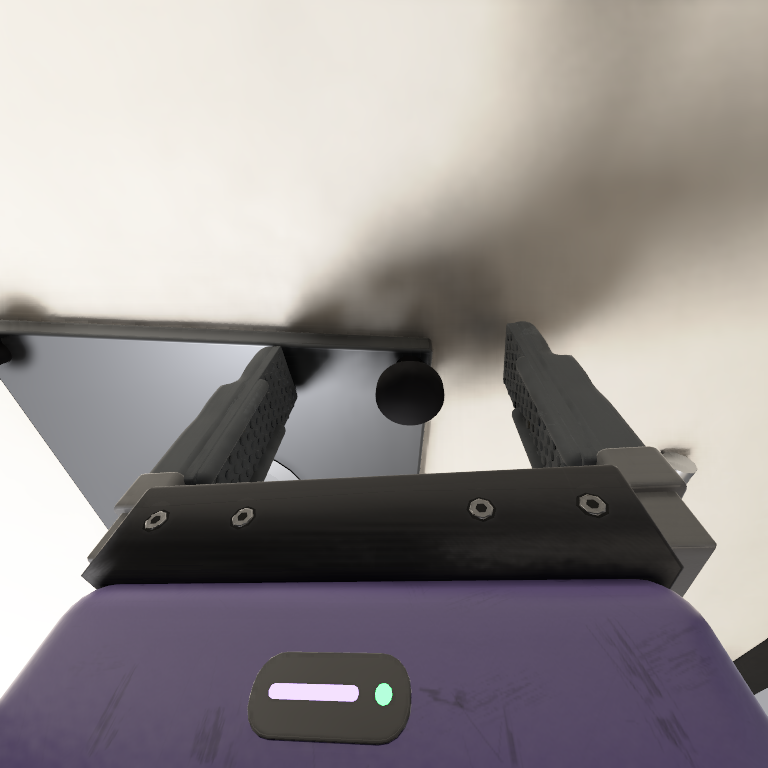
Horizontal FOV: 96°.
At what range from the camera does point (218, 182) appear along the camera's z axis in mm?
134

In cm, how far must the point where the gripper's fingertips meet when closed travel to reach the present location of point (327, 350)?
3.0

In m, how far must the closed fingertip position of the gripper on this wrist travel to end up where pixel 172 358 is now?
0.105

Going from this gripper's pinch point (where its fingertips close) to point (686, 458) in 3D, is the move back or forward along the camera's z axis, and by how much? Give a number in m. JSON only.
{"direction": "forward", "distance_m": 0.038}

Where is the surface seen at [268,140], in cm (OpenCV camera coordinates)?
(-4.2, -8.8, 12.6)

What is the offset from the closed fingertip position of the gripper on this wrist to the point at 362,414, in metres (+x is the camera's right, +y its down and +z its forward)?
(-0.015, 0.025, 0.023)

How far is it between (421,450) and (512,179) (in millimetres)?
130

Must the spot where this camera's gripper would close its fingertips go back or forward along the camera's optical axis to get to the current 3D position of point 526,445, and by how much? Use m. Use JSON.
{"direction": "back", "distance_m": 0.038}

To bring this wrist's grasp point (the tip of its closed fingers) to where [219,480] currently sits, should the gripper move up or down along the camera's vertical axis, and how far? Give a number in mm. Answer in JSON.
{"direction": "down", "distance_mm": 37}

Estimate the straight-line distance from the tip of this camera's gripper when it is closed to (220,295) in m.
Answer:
0.086

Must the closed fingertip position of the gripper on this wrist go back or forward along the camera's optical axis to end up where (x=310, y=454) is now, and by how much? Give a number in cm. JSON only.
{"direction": "forward", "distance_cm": 4.1}

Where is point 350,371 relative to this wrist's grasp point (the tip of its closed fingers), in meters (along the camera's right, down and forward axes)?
(-0.020, 0.003, 0.009)

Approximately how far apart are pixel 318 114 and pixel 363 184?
0.085 ft

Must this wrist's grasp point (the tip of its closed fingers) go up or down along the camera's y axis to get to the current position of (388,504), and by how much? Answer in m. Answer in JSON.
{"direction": "down", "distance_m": 0.031}

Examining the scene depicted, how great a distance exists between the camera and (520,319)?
6.20 inches

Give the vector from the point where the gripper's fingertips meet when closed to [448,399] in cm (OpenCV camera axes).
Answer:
(3.0, 1.8, 3.1)

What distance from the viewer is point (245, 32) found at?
110 millimetres

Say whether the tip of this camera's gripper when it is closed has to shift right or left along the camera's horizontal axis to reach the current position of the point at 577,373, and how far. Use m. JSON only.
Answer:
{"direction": "right", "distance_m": 0.054}

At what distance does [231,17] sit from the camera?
10.8 cm

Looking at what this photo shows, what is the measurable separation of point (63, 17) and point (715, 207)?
232 mm
